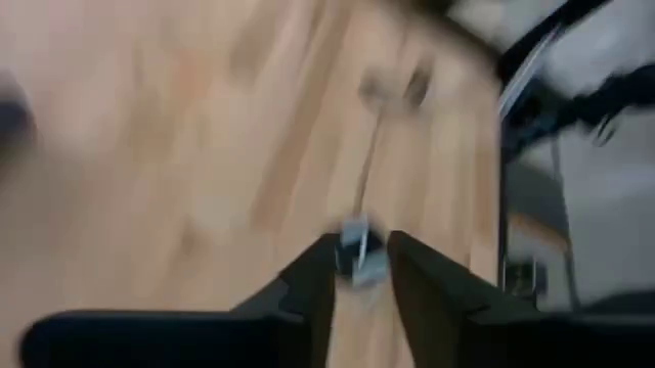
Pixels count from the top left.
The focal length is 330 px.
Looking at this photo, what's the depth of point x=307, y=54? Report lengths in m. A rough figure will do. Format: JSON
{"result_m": 0.43}

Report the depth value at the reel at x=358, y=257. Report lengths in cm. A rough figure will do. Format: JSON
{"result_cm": 37}

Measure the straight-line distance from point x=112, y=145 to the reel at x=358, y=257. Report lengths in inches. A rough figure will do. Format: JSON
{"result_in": 10}

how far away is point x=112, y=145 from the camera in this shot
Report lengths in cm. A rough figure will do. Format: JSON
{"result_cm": 30}

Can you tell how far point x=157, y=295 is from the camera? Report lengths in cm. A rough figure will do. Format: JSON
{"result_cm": 28}

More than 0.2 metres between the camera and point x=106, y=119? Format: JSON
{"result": true}

